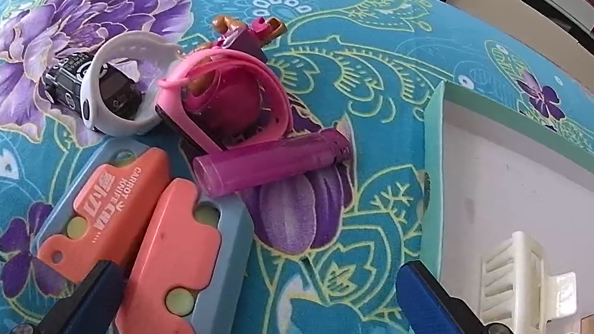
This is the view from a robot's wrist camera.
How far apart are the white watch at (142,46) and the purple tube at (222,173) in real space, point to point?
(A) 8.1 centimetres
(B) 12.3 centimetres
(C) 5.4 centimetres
A
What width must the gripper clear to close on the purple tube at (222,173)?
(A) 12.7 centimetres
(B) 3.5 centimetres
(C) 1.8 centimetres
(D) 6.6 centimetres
C
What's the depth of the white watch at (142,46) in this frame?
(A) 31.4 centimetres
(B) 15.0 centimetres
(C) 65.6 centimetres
B
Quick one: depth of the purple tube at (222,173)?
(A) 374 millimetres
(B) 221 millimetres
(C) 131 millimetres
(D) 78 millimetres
C
